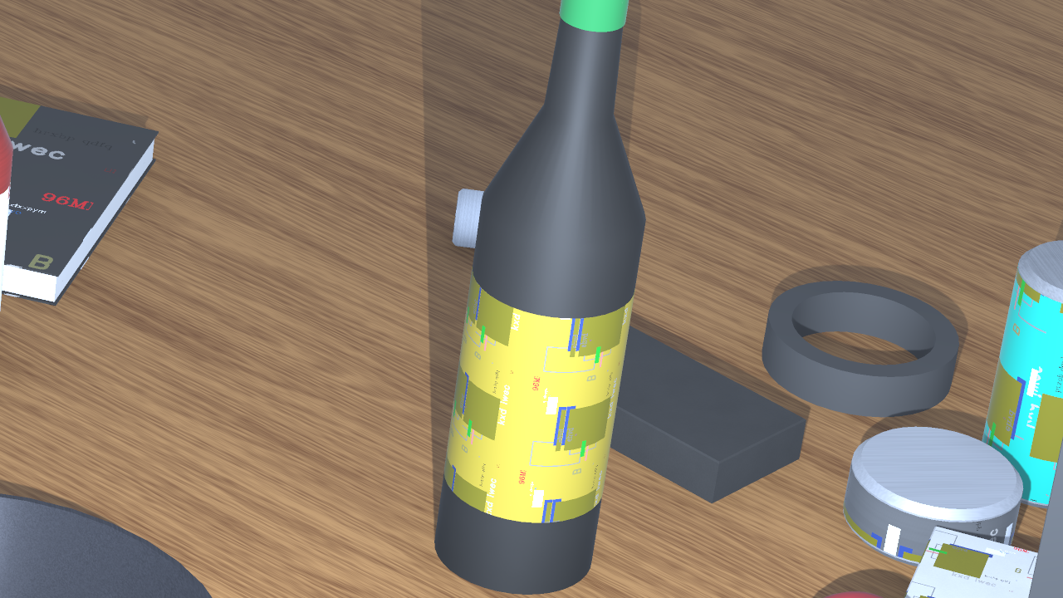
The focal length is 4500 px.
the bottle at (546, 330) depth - 2.05 m
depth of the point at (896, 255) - 2.47 m
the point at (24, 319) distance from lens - 2.29 m
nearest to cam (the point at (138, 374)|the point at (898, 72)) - the point at (138, 374)
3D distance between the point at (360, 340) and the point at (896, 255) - 0.33 m
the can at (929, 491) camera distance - 2.19 m
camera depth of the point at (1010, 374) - 2.23 m
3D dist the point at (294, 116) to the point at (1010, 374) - 0.49 m
